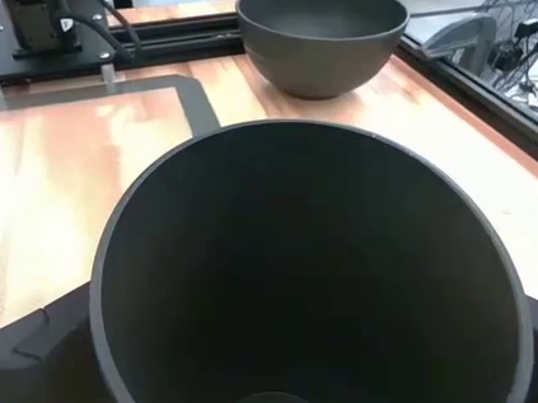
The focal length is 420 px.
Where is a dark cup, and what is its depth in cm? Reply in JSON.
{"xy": [309, 276], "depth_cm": 13.0}
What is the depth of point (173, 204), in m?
0.099
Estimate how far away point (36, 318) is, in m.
0.072
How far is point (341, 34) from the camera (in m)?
0.420
